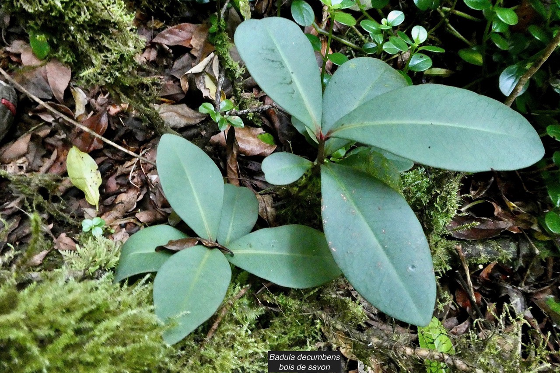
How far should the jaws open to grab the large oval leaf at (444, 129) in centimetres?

5.3

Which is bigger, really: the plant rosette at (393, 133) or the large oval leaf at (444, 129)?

plant rosette

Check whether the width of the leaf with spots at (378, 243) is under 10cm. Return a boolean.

True

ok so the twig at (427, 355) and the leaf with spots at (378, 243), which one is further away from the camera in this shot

twig

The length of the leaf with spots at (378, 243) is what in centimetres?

12.6

